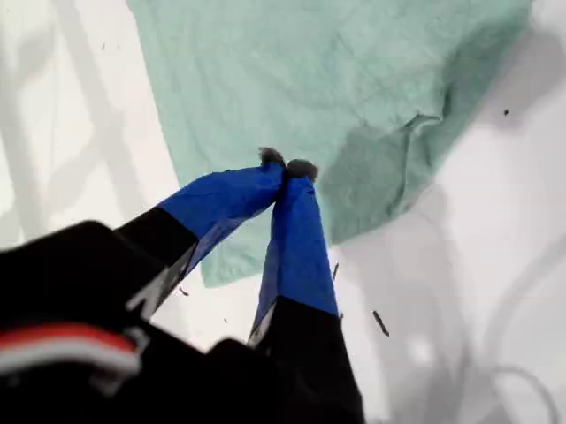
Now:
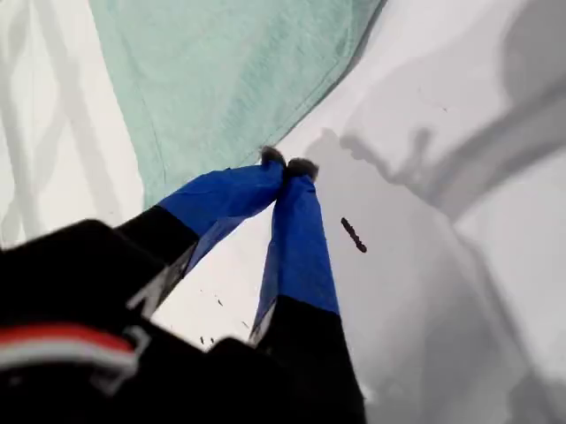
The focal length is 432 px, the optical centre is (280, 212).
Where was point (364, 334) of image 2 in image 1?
[391, 376]
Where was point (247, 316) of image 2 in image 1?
hidden
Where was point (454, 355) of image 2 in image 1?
[454, 397]
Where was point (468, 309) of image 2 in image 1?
[468, 370]
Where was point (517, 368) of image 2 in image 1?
[493, 410]
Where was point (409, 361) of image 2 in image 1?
[422, 398]
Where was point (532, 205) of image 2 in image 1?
[518, 317]
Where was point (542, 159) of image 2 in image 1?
[528, 292]
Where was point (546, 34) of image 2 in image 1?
[542, 225]
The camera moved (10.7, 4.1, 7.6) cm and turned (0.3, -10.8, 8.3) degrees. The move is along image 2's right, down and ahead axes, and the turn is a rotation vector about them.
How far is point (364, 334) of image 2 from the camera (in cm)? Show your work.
In image 1: (391, 376)
Lens distortion: small
Without the rotation = (391, 376) rotated by (-0.3, 10.8, -8.3) degrees = (509, 366)
Shift in x = 509 − 364 = 145 px
Pixels from centre = 509 − 280 = 229 px
Depth = (focal length × move right − pixels from centre × move ahead) ÷ shift = (432 × 10.7 − 229 × 7.6) ÷ 145 = (4622.4 − 1740.4) ÷ 145 = 2882 ÷ 145 = 19.9 cm
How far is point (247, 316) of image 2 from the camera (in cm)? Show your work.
In image 1: hidden, so can't triangulate
Depth by eye ≈ 25.2 cm
